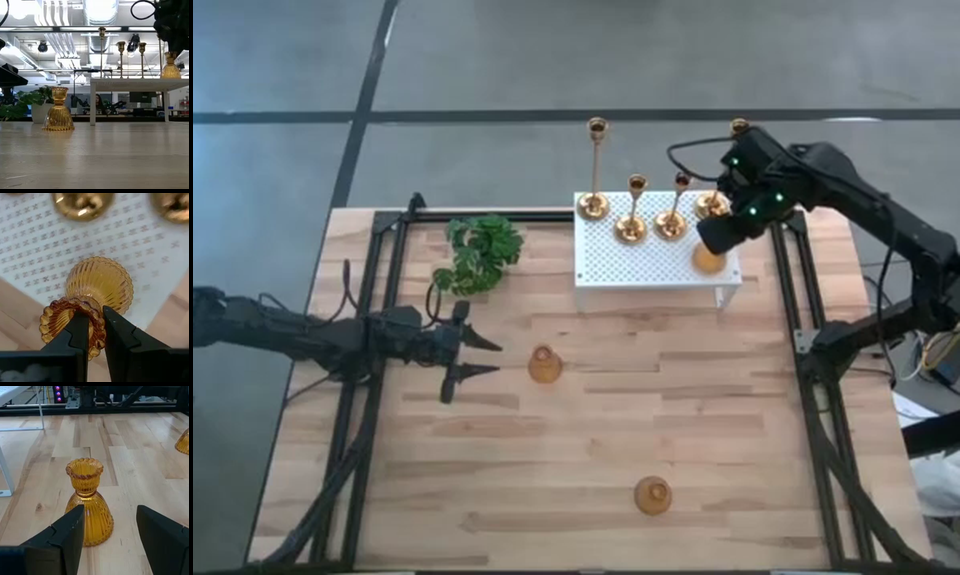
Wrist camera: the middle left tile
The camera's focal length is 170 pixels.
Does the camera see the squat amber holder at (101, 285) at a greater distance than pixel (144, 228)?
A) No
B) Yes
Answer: A)
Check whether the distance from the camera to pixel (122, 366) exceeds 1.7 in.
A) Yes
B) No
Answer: A)
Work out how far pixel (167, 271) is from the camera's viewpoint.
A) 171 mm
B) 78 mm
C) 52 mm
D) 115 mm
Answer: A)
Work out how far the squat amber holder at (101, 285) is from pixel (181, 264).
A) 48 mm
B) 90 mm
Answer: B)
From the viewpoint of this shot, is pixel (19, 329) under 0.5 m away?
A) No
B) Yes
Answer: B)
